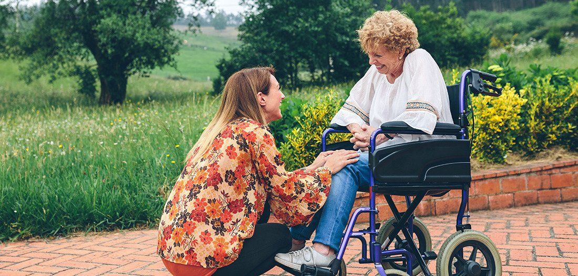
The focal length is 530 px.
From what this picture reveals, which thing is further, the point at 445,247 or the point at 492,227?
the point at 492,227

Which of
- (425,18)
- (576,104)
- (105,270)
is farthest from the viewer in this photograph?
(425,18)

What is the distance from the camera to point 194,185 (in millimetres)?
2354

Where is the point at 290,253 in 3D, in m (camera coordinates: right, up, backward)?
(0.01, -0.55, -2.54)

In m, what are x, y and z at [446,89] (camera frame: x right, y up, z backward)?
(0.91, 0.28, -3.02)

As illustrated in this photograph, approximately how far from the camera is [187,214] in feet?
7.64

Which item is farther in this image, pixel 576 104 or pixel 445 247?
pixel 576 104

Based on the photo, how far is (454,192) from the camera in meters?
5.09

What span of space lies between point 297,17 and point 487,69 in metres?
14.4

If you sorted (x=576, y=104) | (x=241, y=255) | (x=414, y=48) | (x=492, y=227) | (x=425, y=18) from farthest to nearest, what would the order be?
(x=425, y=18) → (x=576, y=104) → (x=492, y=227) → (x=414, y=48) → (x=241, y=255)

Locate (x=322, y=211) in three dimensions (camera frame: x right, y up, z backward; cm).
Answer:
(17, -36, -259)

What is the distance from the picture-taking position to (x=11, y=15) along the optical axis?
1798cm

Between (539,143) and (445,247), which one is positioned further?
(539,143)

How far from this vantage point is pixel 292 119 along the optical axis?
529 centimetres

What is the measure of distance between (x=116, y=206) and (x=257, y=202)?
2.73 m

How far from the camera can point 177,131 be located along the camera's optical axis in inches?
248

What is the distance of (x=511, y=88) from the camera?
19.4 feet

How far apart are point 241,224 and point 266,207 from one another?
0.34m

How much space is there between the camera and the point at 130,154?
5.66 metres

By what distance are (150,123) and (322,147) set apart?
15.2 feet

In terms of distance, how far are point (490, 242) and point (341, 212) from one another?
2.88 ft

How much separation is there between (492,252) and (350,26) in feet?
62.6

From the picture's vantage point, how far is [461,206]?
278 centimetres
